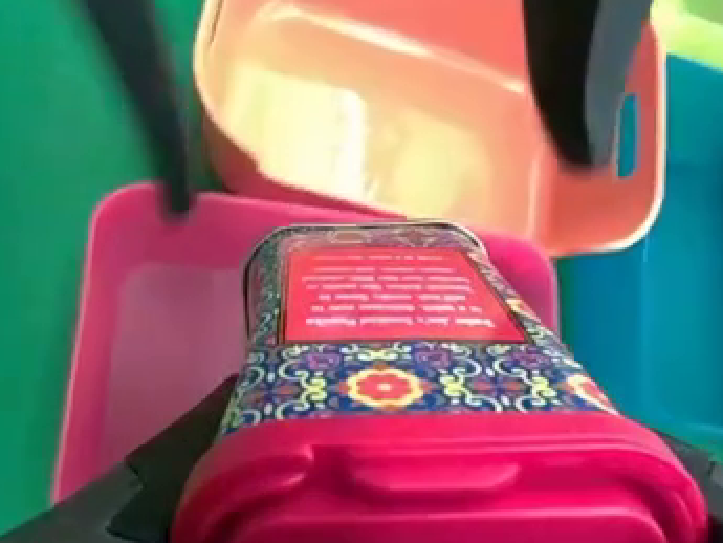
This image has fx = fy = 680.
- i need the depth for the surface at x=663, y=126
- approximately 317 mm
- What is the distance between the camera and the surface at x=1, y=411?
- approximately 270 mm
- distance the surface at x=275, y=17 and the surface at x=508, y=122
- approximately 140 mm
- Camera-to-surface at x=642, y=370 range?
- approximately 296 mm
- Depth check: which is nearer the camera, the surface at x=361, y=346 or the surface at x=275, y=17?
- the surface at x=361, y=346
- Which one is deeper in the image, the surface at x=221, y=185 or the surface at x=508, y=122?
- the surface at x=508, y=122
